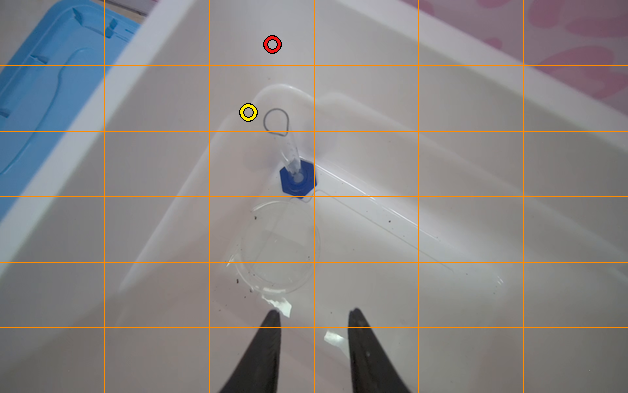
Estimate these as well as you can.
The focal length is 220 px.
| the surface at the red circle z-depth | 12.4 cm |
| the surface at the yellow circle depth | 15.4 cm |
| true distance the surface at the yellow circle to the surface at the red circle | 4.5 cm |
